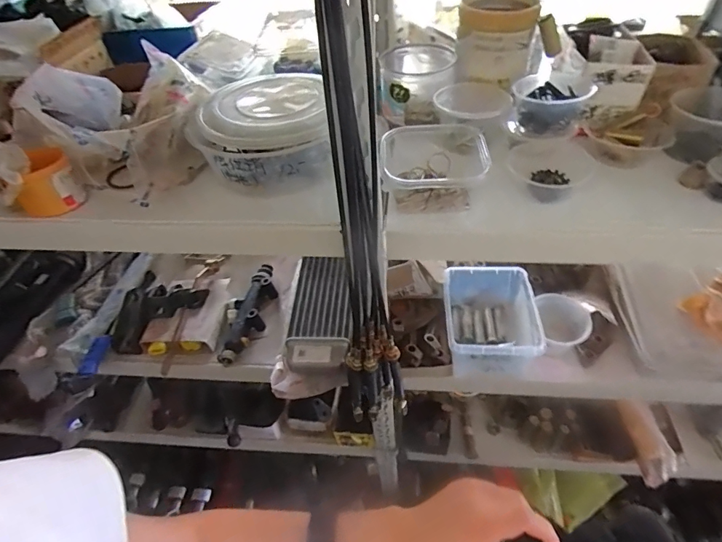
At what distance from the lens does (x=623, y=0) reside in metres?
1.638

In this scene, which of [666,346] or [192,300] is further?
[192,300]

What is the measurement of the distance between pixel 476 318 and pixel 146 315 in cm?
68.4

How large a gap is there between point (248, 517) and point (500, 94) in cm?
68.0

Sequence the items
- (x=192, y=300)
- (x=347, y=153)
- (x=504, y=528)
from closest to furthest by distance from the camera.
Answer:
(x=504, y=528), (x=347, y=153), (x=192, y=300)

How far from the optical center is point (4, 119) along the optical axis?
0.749 m

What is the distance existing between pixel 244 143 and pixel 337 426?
0.737 metres

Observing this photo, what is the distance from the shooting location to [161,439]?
1.136m

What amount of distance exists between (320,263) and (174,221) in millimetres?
324

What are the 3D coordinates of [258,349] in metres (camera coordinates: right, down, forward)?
(-0.210, 0.162, 0.882)

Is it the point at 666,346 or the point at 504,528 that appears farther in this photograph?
the point at 666,346

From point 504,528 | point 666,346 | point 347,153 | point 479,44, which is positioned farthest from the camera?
point 666,346

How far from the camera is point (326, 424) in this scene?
3.452 ft

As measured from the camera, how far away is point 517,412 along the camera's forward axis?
105.0 centimetres

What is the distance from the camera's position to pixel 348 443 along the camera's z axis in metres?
1.050

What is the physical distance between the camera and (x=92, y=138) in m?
0.562

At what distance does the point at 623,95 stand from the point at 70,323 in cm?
108.6

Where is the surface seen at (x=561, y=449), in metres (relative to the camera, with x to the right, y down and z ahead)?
(0.495, 0.440, 1.018)

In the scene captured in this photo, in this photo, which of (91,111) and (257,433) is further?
(257,433)

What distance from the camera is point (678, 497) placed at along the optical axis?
45.67 inches

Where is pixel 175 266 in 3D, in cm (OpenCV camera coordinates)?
(-44.4, -1.1, 103.7)

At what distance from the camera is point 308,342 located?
757 mm

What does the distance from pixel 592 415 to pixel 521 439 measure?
0.181m
